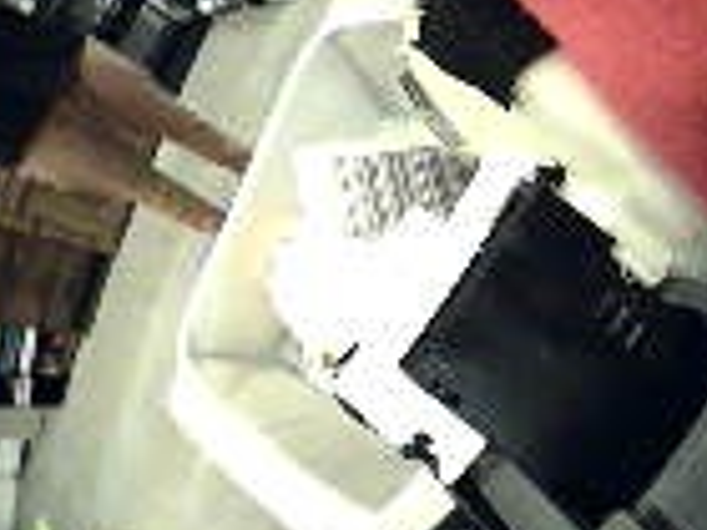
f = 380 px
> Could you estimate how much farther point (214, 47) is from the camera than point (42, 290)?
42 centimetres
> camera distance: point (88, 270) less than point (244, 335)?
no
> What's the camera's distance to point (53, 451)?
187 centimetres
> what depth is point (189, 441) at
140 centimetres
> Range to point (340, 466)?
24 centimetres
